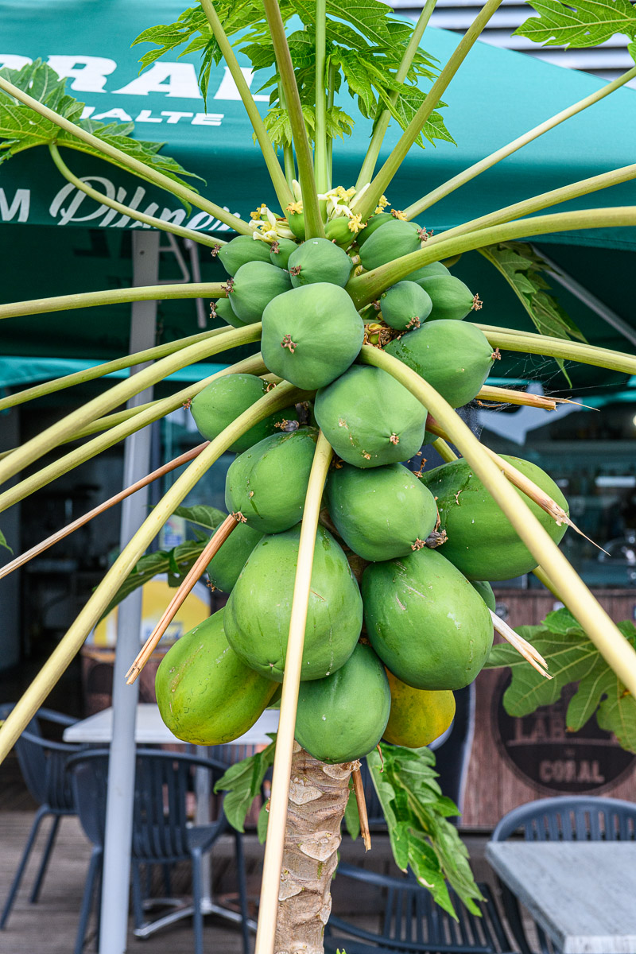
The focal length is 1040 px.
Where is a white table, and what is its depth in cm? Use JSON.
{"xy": [164, 736], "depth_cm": 334.0}
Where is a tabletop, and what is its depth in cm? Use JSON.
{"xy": [157, 729], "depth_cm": 342.9}
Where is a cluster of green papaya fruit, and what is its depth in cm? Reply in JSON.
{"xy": [370, 506], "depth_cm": 99.5}
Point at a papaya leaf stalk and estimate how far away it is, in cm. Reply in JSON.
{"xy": [127, 208], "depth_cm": 128.7}
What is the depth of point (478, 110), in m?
1.58
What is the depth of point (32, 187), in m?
1.50
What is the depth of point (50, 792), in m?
3.59
